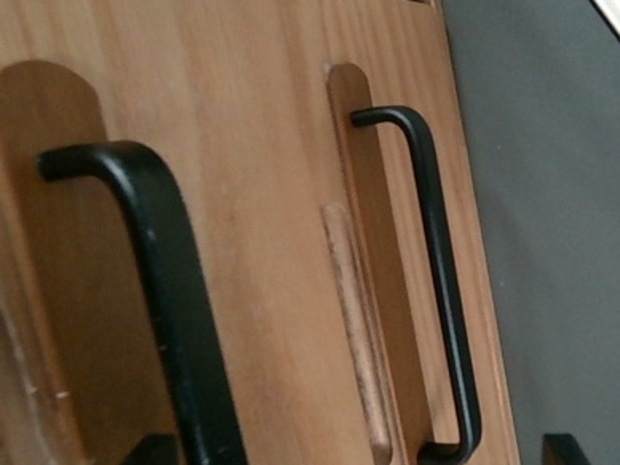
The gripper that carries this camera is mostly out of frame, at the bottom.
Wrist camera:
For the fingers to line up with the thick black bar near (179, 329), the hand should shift 38 mm left.
